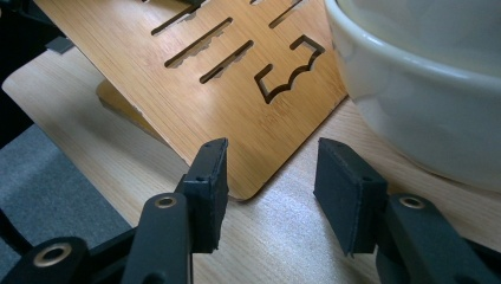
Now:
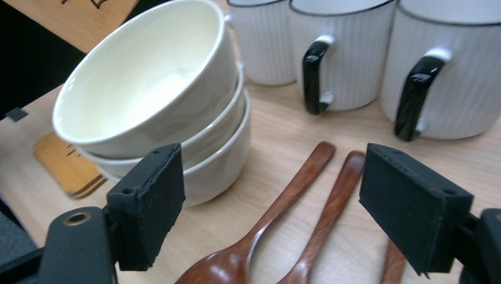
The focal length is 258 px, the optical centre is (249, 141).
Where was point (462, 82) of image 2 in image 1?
out of view
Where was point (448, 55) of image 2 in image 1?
out of view
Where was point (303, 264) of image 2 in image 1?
out of view
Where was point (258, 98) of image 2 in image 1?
out of view
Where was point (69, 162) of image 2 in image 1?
hidden
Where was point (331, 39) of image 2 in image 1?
out of view
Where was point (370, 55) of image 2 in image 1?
out of view
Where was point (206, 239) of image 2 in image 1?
out of view
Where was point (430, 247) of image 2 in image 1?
on the gripper
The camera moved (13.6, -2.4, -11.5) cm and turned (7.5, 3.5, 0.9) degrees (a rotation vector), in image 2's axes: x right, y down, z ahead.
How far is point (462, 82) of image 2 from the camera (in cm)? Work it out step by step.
Same point in image 1: out of view, so can't triangulate
Estimated depth ≈ 16.2 cm
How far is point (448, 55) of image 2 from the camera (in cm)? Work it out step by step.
Same point in image 1: out of view, so can't triangulate
Estimated depth ≈ 15.1 cm
